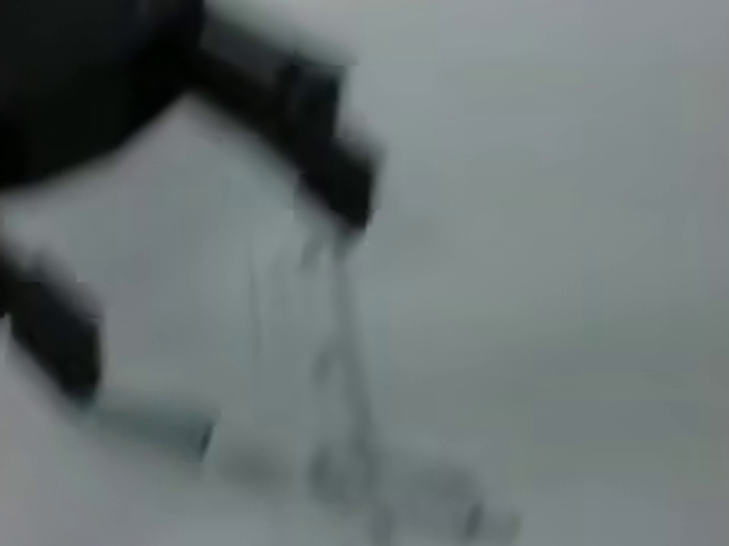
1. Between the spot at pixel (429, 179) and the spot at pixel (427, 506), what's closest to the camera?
the spot at pixel (427, 506)
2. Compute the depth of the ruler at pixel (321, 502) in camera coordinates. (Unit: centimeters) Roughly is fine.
39 centimeters
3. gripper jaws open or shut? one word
open
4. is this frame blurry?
Yes, the whole frame is blurry.
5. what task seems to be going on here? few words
unclear, maybe wiping or marking a pale surface
